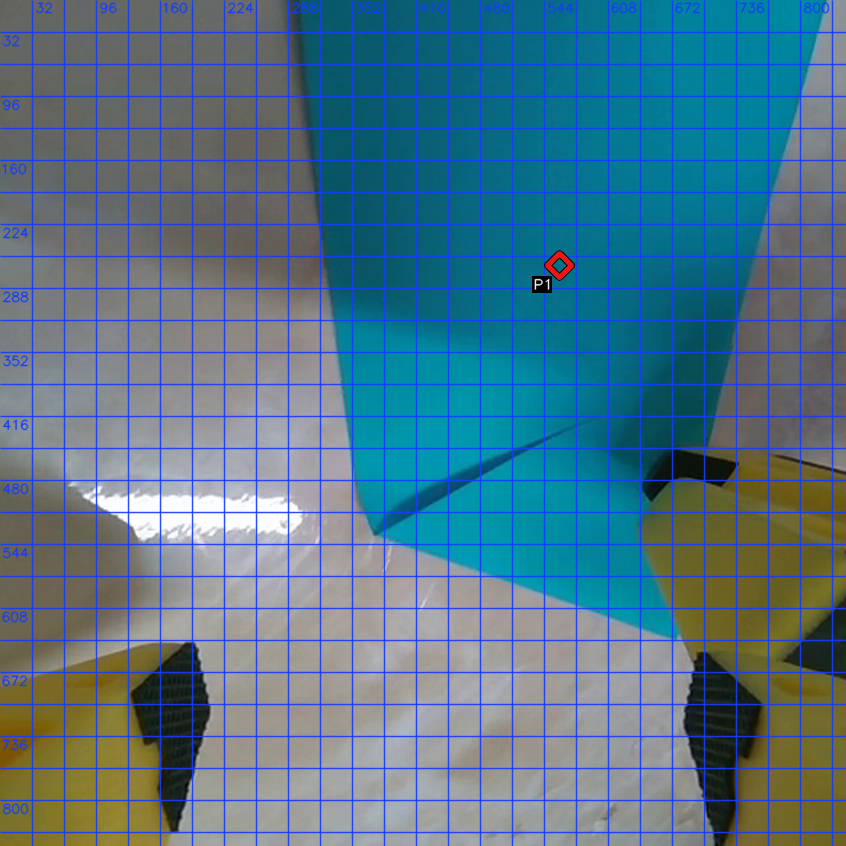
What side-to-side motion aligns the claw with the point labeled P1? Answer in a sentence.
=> The left/right displacement of the point labeled P1 relative to the tool tip is 0.020 m to the right.
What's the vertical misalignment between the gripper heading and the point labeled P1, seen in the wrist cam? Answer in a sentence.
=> In the wrist camera image, the vertical offset of the point labeled P1 from the gripper's pointing line is 0.044 m up.
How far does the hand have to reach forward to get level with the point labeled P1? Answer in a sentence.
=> The gripper's remaining advance to be level with the point labeled P1 is 0.053 m.
